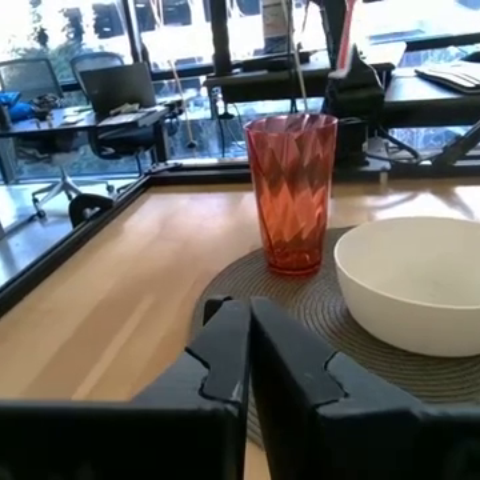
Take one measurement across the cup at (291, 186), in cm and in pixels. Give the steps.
Actual span ≈ 16.7 cm
Endpoints: (291, 115), (291, 275)
Span in the image = 275 − 115 = 160 px
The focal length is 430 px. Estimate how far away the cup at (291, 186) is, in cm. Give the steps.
Distance from the camera = focal length × actual span ÷ span in the image = 430 × 16.7 ÷ 160 = 44.9 cm
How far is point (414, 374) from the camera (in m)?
0.315
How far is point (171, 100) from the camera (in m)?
2.162
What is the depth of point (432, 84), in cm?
102.1
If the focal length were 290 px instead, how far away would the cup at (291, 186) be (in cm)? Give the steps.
Distance from the camera = focal length × actual span ÷ span in the image = 290 × 16.7 ÷ 160 = 30.3 cm
